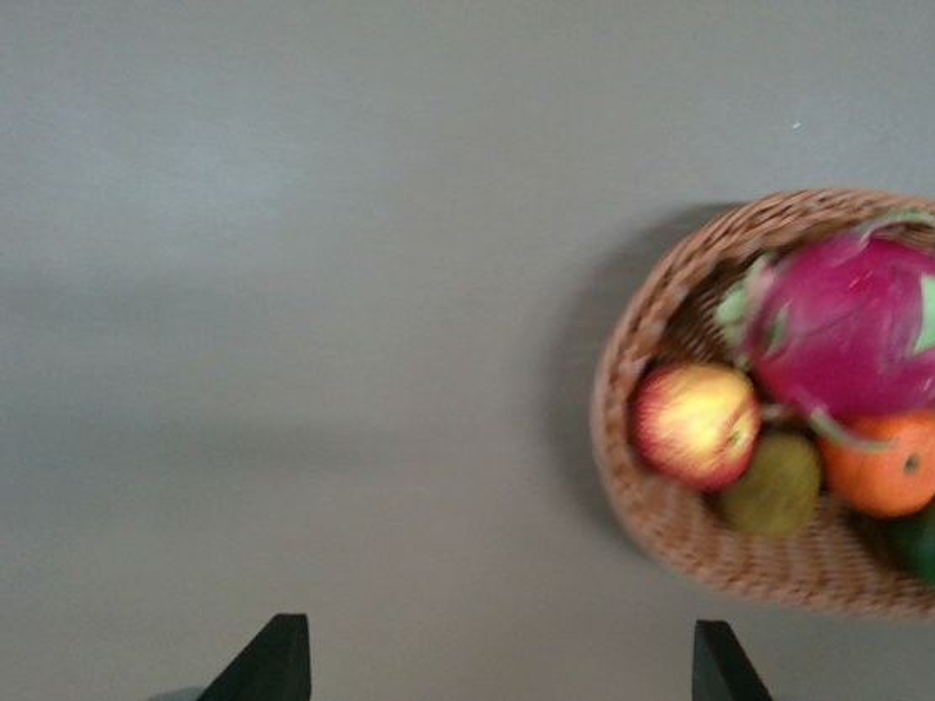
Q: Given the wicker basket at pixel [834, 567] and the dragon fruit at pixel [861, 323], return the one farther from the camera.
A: the wicker basket
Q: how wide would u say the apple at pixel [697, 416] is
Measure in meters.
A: 0.07 meters
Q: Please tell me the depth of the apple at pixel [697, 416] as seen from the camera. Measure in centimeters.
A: 36 centimeters
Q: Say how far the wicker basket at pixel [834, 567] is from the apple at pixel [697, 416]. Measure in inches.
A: 6 inches
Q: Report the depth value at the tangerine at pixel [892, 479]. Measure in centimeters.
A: 36 centimeters
